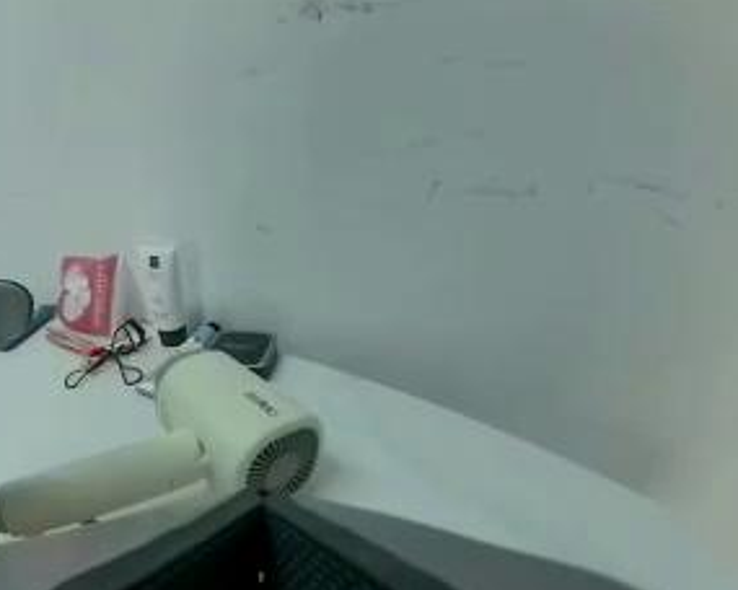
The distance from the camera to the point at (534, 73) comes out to 29 centimetres.
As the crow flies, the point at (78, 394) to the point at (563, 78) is 50 centimetres.
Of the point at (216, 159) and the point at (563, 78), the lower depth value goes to the point at (563, 78).
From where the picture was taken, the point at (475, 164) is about 32 centimetres away.
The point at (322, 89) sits 31 centimetres from the camera.
